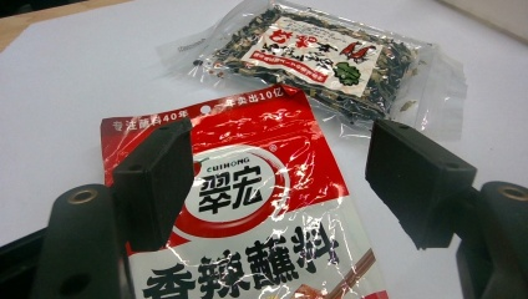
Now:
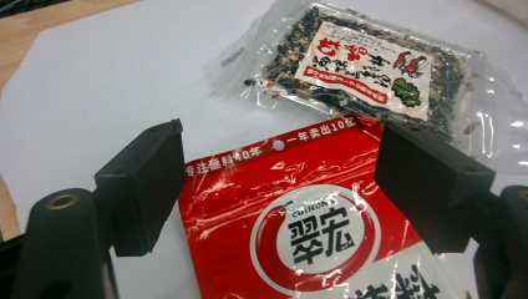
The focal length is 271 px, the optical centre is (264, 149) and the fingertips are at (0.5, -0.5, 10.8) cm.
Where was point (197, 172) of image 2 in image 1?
[125, 128]
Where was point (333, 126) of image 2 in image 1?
[261, 95]
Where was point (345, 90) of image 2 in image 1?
[285, 70]
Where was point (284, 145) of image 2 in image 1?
[211, 109]
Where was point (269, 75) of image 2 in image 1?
[219, 58]
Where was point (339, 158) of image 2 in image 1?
[262, 123]
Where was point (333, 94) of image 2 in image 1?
[272, 72]
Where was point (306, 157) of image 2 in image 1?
[230, 121]
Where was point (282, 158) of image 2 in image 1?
[206, 121]
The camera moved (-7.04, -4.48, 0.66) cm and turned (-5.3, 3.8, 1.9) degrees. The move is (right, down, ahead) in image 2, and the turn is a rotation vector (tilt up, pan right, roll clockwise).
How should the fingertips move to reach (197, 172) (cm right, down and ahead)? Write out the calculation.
In image 1: (125, 128)
Lens distortion: small
Without the rotation = (125, 128) rotated by (5.3, -3.8, -1.9) degrees = (99, 106)
Parallax in x = 99 - 197 = -98 px
Pixels from centre = 99 - 264 = -165 px
Depth = (focal length · move right - pixels from centre · move ahead) / parallax = (271 · (-7.04) - (-165) · 0.66) / (-98) = (-1907.84 - (-108.9)) / (-98) = -1798.94 / (-98) = 18.4 cm
Right of the camera = (x - centre x) · depth / focal length = (197 - 264) · 18.4 / 271 = -4.5 cm
Down from the camera = (y - centre y) · depth / focal length = (172 - 149) · 18.4 / 271 = 1.6 cm
Offset = (right, down, depth) - fingertips = (-4.5, 1.6, 18.4) - (0.5, -0.5, 10.8) = (-5.0, 2.1, 7.6) cm
Between the fingers? no
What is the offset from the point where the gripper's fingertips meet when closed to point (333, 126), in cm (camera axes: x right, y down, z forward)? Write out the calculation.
In image 1: (261, 95)
Lens distortion: small
Without the rotation = (261, 95) rotated by (5.3, -3.8, -1.9) degrees = (240, 69)
Parallax in x = 240 - 333 = -93 px
Pixels from centre = 240 - 264 = -24 px
Depth = (focal length · move right - pixels from centre · move ahead) / parallax = (271 · (-7.04) - (-24) · 0.66) / (-93) = (-1907.84 - (-15.84)) / (-93) = -1892 / (-93) = 20.3 cm
Right of the camera = (x - centre x) · depth / focal length = (333 - 264) · 20.3 / 271 = 5.2 cm
Down from the camera = (y - centre y) · depth / focal length = (126 - 149) · 20.3 / 271 = -1.7 cm
Offset = (right, down, depth) - fingertips = (5.2, -1.7, 20.3) - (0.5, -0.5, 10.8) = (4.7, -1.2, 9.5) cm
Between the fingers? no
